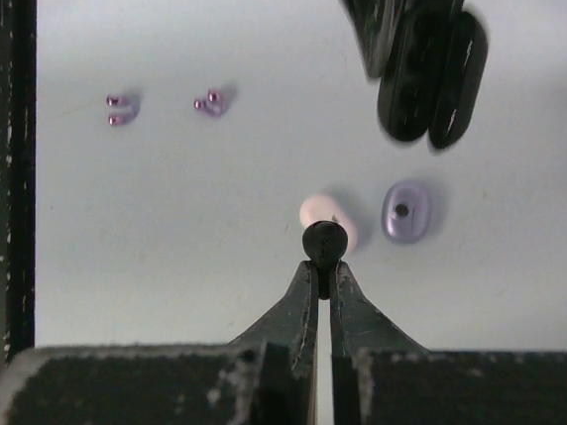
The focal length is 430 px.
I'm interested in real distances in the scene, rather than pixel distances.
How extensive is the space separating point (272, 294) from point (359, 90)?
230 mm

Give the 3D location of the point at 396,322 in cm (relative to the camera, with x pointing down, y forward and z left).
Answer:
(11.3, 42.5, -11.7)

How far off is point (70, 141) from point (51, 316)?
0.563 feet

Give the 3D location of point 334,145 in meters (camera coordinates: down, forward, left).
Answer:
(-0.070, 0.441, -0.054)

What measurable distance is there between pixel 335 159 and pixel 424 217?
10.8 centimetres

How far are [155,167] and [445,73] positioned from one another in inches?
12.62

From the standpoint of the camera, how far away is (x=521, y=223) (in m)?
0.433

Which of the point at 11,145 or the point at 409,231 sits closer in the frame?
the point at 409,231

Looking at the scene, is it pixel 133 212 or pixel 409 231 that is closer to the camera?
pixel 409 231

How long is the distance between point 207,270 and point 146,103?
18.0cm

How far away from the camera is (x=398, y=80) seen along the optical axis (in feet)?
0.641

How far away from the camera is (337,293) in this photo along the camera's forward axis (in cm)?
10.9

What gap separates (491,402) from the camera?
3.0 centimetres

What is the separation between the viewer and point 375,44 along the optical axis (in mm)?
200

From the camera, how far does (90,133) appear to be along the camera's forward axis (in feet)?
1.458

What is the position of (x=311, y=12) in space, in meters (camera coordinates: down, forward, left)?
(-0.212, 0.454, -0.031)

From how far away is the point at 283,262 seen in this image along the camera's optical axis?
0.432 metres

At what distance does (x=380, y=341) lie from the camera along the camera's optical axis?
7.8 cm

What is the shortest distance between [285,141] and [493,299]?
0.273 meters

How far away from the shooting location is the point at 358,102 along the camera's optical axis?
1.461 ft

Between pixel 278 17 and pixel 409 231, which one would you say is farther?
pixel 278 17
